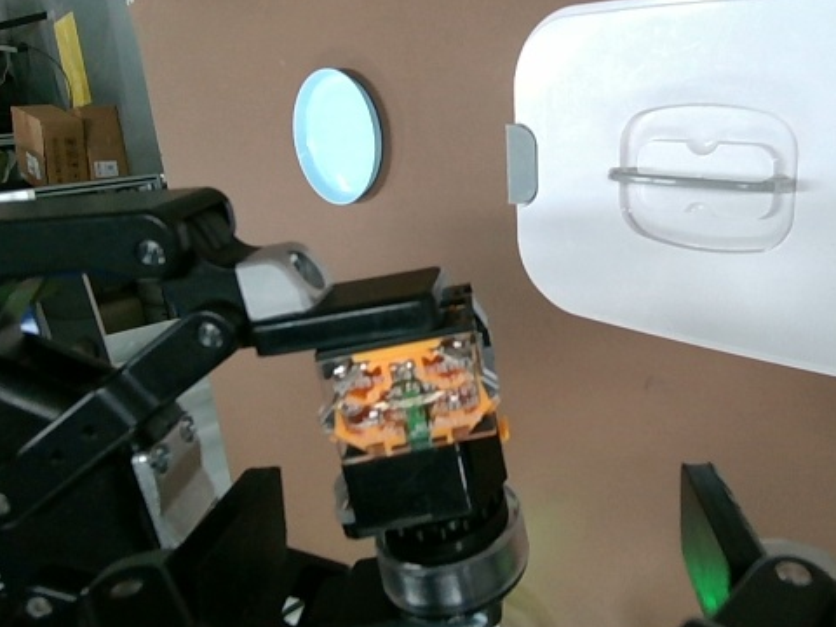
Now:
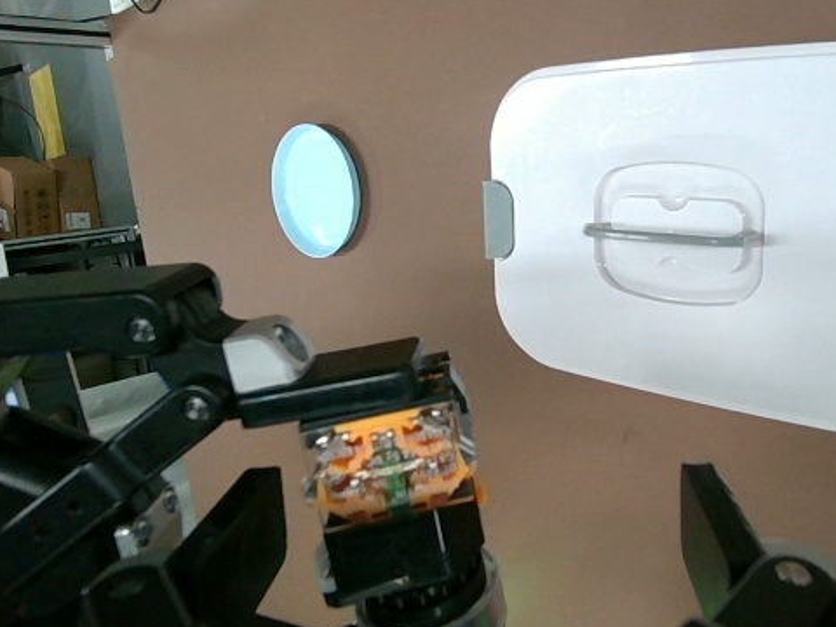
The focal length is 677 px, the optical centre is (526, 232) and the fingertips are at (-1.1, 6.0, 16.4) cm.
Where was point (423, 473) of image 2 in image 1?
[444, 406]
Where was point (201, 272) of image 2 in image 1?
[213, 196]
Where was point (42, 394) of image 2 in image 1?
[68, 329]
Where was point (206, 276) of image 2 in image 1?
[218, 200]
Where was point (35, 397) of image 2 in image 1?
[60, 331]
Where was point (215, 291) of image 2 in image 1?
[228, 217]
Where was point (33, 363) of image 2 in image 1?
[47, 287]
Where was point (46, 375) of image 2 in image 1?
[72, 314]
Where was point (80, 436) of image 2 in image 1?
[97, 364]
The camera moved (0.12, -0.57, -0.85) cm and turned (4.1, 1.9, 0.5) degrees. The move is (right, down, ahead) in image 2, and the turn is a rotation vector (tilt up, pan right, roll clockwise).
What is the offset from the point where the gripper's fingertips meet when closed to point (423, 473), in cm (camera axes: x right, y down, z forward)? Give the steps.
In image 1: (444, 406)
Lens distortion: small, but the point shifts too little to triangulate reliably
Estimated depth ~ 13.4 cm
Right of the camera = (x - centre x) * depth / focal length = (423 - 526) * 13.4 / 677 = -2.0 cm
Down from the camera = (y - centre y) * depth / focal length = (473 - 232) * 13.4 / 677 = 4.8 cm
Offset = (right, down, depth) - fingertips = (-2.0, 4.8, 13.4) - (-1.1, 6.0, 16.4) = (-0.9, -1.2, -3.0) cm
Between the fingers? maybe
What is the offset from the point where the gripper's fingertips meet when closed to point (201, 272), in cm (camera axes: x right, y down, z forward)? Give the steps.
In image 1: (213, 196)
Lens distortion: small
With the camera's turn undone = (213, 196) rotated by (-4.1, -1.9, -0.5) degrees = (186, 247)
Disparity in y = 247 - 272 = -25 px
Pixels from centre = 247 - 232 = 15 px
Depth = (focal length * move down - pixels from centre * move ahead) / disparity = (677 * (-0.57) - 15 * (-0.85)) / (-25) = (-385.89 - (-12.75)) / (-25) = -373.14 / (-25) = 14.9 cm
Right of the camera = (x - centre x) * depth / focal length = (201 - 526) * 14.9 / 677 = -7.2 cm
Down from the camera = (y - centre y) * depth / focal length = (272 - 232) * 14.9 / 677 = 0.9 cm
Offset = (right, down, depth) - fingertips = (-7.2, 0.9, 14.9) - (-1.1, 6.0, 16.4) = (-6.1, -5.1, -1.5) cm
Between the fingers? no
